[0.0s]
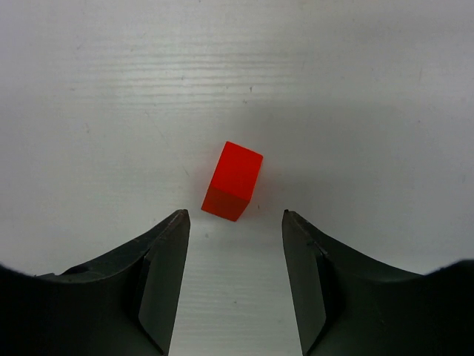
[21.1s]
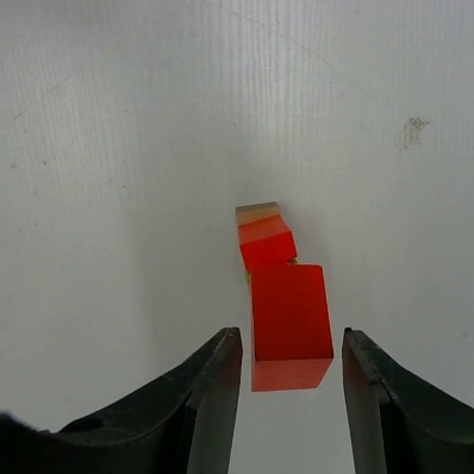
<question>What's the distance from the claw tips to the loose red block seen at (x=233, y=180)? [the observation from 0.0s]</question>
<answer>2.6 centimeters</answer>
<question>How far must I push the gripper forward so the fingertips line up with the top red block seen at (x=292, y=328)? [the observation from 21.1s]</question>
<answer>1.0 centimeters</answer>
